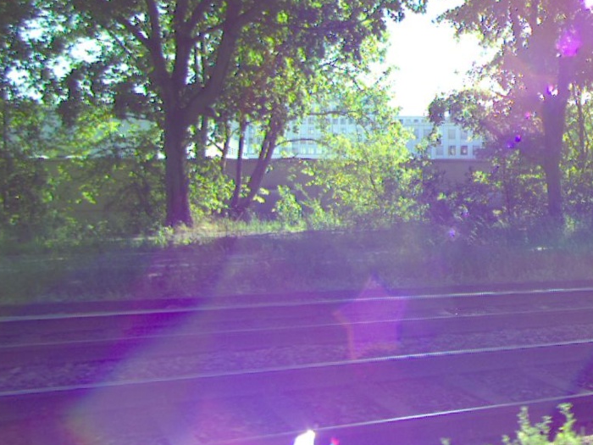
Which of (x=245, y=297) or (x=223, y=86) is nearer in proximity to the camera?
(x=245, y=297)

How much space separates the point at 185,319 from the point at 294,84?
1880cm

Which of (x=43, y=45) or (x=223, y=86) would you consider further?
(x=43, y=45)

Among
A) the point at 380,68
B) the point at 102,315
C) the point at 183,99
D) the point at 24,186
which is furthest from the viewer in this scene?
the point at 380,68

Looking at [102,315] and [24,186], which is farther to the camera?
[24,186]

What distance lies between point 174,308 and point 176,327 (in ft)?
1.45

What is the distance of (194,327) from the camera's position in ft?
26.8

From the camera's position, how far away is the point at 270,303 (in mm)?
8973

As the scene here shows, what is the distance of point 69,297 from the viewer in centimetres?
911

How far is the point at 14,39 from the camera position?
102 feet

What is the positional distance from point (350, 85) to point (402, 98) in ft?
8.86

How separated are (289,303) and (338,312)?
53 centimetres

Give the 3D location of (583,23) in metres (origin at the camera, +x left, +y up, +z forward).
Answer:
(-6.25, 4.21, 17.39)

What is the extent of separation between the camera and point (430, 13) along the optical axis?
26.4 metres

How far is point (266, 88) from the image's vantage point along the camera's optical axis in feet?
81.0

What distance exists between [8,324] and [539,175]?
27495 mm

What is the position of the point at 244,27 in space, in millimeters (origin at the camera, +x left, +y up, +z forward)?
(1379, 5263, 24154)

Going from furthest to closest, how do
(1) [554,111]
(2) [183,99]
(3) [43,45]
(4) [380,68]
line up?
(4) [380,68] > (3) [43,45] > (1) [554,111] > (2) [183,99]

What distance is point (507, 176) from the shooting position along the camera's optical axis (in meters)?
31.7

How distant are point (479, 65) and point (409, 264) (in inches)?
914

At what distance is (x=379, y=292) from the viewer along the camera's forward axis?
9.24 m

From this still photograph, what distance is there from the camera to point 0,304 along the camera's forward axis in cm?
892

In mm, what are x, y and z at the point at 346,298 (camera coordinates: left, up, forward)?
(-566, -798, 9188)
